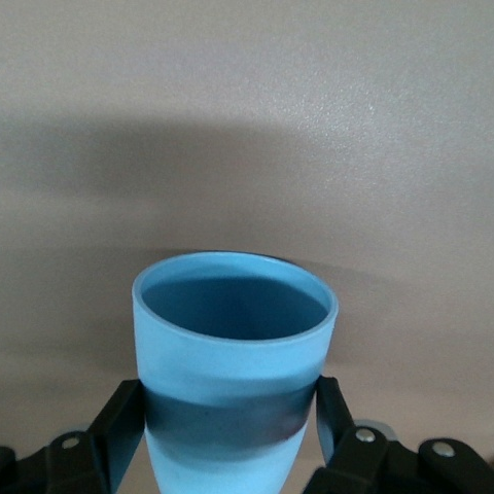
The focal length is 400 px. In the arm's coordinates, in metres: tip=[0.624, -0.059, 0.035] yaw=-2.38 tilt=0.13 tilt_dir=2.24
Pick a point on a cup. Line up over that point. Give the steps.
Cup: pixel (234, 326)
Spot straight below the gripper: (229, 393)
Gap right in the picture ≈ 0.001 m
Gap up in the picture ≈ 0.016 m
Picture right, in the arm's axes = (cos(yaw), sin(yaw)) = (cos(-2.38), sin(-2.38)) = (-0.724, -0.690)
Picture up, in the arm's axes = (-sin(yaw), cos(yaw)) = (0.690, -0.724)
Move = gap right * picture right + gap up * picture up = 0.001 * (-0.724, -0.690) + 0.016 * (0.690, -0.724) = (0.010, -0.012) m
New position = tip + move = (0.624, -0.059) + (0.010, -0.012) = (0.634, -0.071) m
Length of the move = sqrt(0.010^2 + (-0.012)^2) = 0.016 m
Lined up before the move (within 0.02 m)? 0.016 < 0.02, so yes
